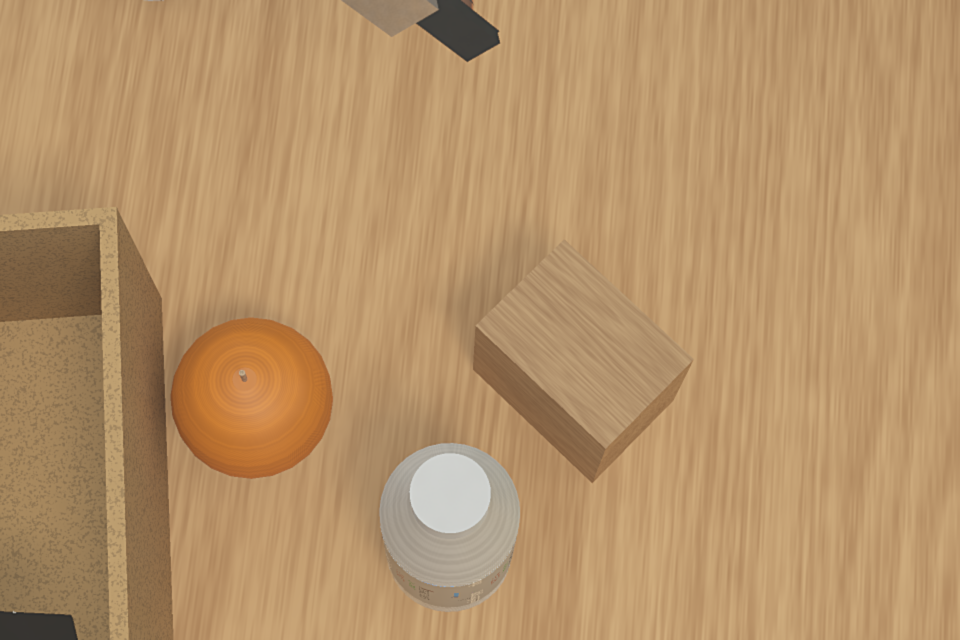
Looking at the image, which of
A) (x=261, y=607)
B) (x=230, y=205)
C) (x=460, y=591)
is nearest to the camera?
(x=460, y=591)

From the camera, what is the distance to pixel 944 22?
0.877 meters

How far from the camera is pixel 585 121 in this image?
85.9 centimetres

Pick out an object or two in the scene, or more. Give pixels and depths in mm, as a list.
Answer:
- block (578, 360): 753 mm

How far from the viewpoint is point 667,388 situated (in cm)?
75.8

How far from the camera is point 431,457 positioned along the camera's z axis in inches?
28.00

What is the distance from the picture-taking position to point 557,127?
2.813 feet

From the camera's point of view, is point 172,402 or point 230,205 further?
point 230,205

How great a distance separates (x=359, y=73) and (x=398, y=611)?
0.252 m

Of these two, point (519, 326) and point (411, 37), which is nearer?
point (519, 326)

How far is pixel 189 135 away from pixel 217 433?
0.544ft

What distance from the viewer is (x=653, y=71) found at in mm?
866

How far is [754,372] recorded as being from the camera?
826mm

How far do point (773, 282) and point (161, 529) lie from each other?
294 mm

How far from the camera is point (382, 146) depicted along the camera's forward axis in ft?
2.799

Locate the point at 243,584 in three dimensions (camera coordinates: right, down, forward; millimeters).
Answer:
(-102, 114, 794)

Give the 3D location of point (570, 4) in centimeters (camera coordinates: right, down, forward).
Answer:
(4.3, -15.0, 87.5)

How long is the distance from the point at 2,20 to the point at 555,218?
0.277 meters
